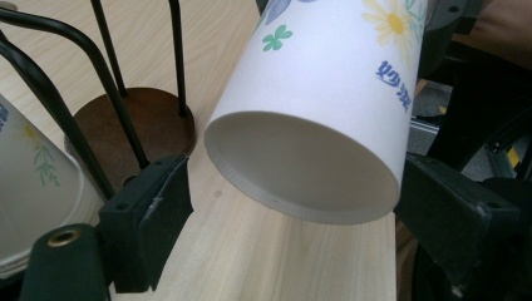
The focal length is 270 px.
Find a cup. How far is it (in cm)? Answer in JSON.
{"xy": [308, 129], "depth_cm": 5.8}
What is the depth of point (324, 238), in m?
0.213
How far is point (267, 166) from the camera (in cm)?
7.8
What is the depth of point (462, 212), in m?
0.065
